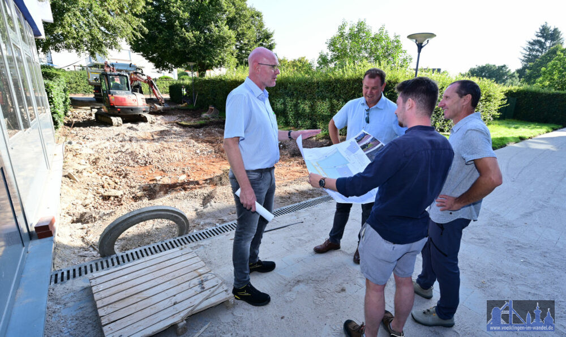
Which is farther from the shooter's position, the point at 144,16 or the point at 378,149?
the point at 144,16

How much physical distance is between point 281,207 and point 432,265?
265cm

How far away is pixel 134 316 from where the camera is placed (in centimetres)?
209

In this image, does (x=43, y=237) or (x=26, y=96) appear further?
(x=26, y=96)

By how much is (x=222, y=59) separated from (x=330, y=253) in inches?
1071

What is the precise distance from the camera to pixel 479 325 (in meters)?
2.22

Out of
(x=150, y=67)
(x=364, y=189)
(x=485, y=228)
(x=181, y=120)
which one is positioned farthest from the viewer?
(x=150, y=67)

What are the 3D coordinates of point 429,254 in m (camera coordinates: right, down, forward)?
(1.34, 0.79, 2.42)

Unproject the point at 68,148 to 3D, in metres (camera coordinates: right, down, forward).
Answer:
(-6.58, -0.63, 8.16)

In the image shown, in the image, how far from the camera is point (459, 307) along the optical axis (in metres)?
2.40

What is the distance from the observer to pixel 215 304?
2.26m

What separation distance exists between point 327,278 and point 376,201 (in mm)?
1373

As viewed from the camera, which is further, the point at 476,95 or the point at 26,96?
the point at 26,96

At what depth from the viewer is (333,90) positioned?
10.6 m

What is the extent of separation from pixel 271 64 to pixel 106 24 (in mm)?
20375

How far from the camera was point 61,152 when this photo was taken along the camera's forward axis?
7207 millimetres

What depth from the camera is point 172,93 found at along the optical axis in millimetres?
28297

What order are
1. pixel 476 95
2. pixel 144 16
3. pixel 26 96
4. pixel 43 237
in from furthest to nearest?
pixel 144 16 → pixel 26 96 → pixel 43 237 → pixel 476 95

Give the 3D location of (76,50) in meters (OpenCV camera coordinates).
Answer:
(-13.71, -7.80, 17.59)

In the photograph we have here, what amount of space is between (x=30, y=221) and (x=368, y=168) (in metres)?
3.97

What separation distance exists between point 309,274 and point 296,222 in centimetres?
121

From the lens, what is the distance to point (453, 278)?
6.52ft

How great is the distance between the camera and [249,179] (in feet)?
7.18
